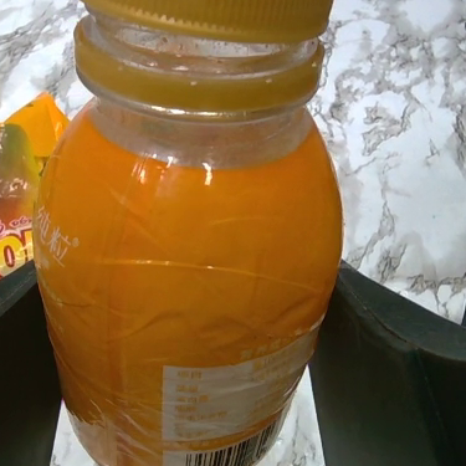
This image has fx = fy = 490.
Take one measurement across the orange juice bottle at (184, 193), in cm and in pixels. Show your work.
Physical size ≈ 5.5 cm
Endpoints: (44, 175), (341, 215)
Size in the image = sqrt((341 - 44)^2 + (215 - 175)^2) = 300 px
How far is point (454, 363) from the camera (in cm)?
5.4
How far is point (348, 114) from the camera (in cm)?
47.0
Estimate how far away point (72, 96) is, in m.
0.450
